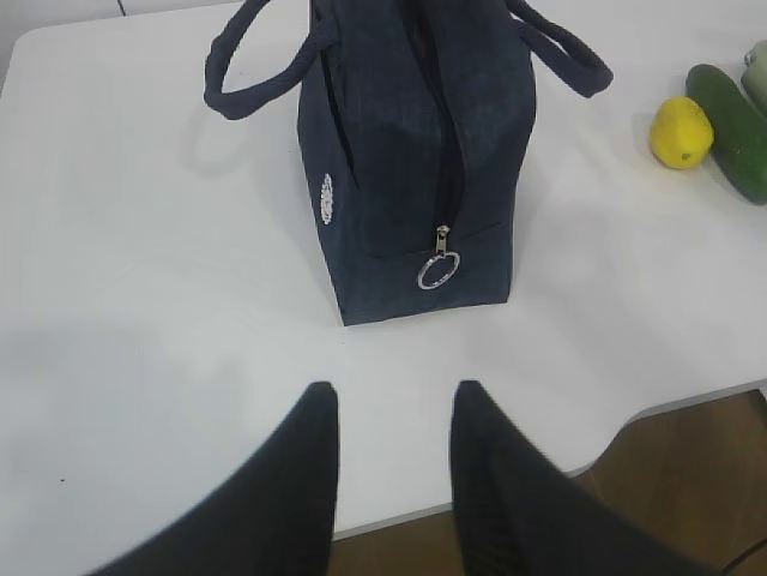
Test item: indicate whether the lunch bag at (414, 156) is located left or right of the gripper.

right

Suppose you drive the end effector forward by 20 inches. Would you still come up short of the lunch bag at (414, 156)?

no

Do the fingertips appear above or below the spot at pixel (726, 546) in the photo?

above

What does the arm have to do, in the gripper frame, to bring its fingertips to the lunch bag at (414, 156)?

0.5 inches to the right; 0.8 inches up; 8.1 inches forward

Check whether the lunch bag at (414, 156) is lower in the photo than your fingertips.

no

